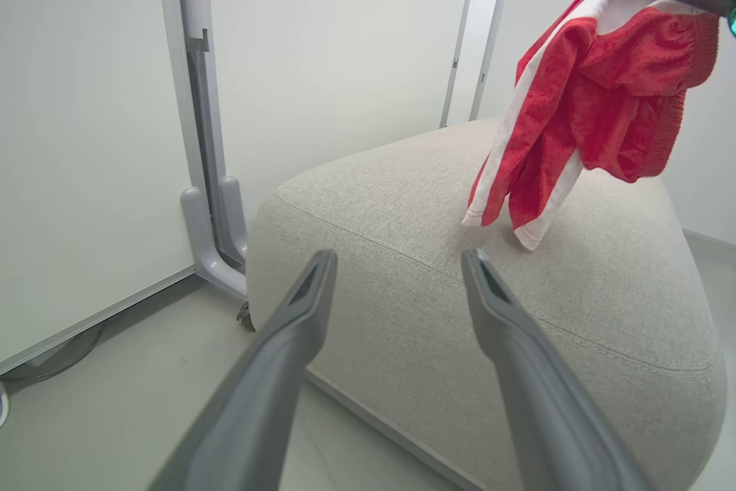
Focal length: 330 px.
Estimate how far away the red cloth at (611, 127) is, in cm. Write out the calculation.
Real size ≈ 12.9 cm
Edge pixels: (515, 90), (670, 150)
Apparent size = sqrt((670 - 515)^2 + (150 - 90)^2) = 166 px
Distance = focal length * real size / apparent size = 330 * 12.9 / 166 = 25.6 cm
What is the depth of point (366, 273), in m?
0.347
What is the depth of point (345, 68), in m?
0.829
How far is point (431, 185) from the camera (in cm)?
43.2
